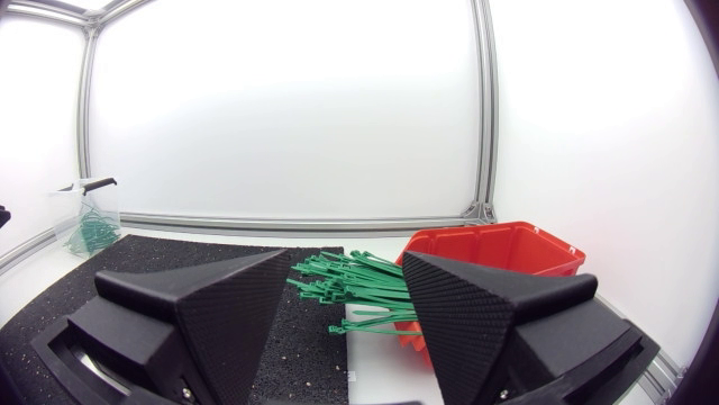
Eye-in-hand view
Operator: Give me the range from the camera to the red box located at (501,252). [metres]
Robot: 0.329 metres
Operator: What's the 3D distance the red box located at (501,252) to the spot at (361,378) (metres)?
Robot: 0.266 metres
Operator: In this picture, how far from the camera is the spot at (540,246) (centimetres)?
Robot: 27.6 centimetres
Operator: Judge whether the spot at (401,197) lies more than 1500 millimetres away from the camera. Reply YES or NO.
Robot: NO
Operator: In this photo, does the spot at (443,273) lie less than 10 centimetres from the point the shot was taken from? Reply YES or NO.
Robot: YES
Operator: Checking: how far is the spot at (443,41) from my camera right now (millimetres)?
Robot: 546 millimetres
